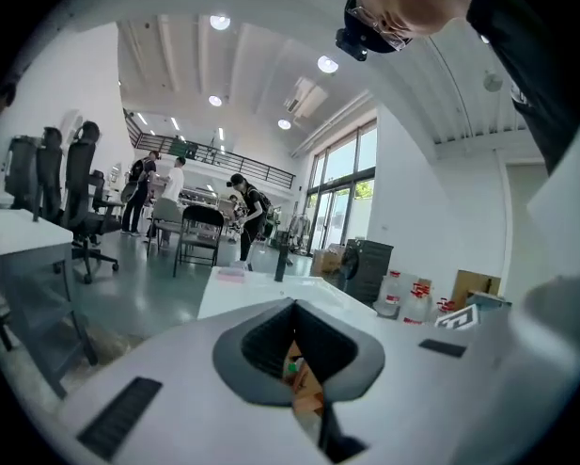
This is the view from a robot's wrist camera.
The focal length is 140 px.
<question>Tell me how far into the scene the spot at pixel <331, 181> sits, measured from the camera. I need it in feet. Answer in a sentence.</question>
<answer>In this image, the depth of the spot at pixel <331, 181> is roughly 14.6 ft.</answer>
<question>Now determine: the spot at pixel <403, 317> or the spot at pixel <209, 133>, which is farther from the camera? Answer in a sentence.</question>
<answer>Out of the spot at pixel <403, 317> and the spot at pixel <209, 133>, the one further from the camera is the spot at pixel <209, 133>.</answer>
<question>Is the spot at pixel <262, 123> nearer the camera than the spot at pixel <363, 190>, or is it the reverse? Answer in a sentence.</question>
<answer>In the comparison between the spot at pixel <262, 123> and the spot at pixel <363, 190>, the closer to the camera is the spot at pixel <363, 190>.</answer>
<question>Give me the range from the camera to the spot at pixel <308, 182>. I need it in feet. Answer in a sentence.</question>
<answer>The estimated depth of the spot at pixel <308, 182> from the camera is 18.9 ft.</answer>
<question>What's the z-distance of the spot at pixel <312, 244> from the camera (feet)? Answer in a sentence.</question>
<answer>The spot at pixel <312, 244> lies at roughly 15.9 ft from the camera.</answer>
